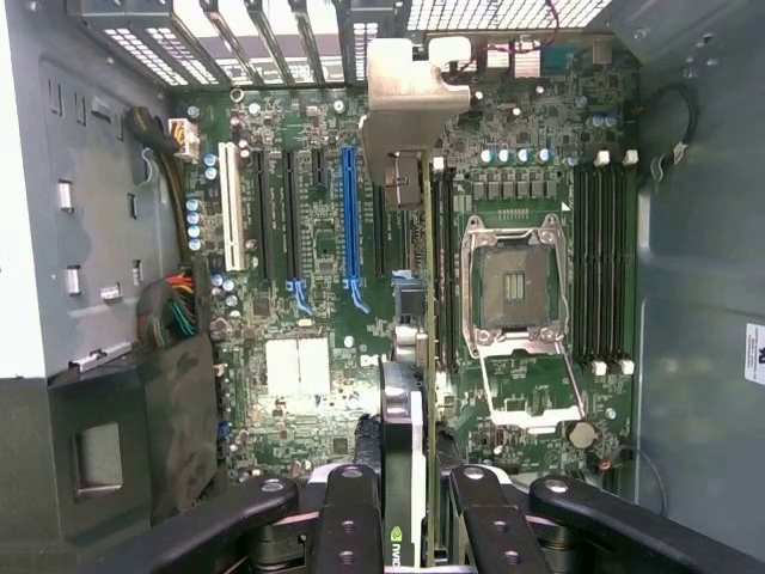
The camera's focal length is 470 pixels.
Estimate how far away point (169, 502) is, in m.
0.25
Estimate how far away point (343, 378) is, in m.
0.34
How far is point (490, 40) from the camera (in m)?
0.30
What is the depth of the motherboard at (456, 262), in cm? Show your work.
True span ≈ 30.4 cm
Endpoints: (210, 270), (632, 258)
Span in pixels = sqrt((632 - 210)^2 + (270 - 258)^2) = 422 px
Distance = focal length * true span / span in pixels = 470 * 30.4 / 422 = 33.9 cm
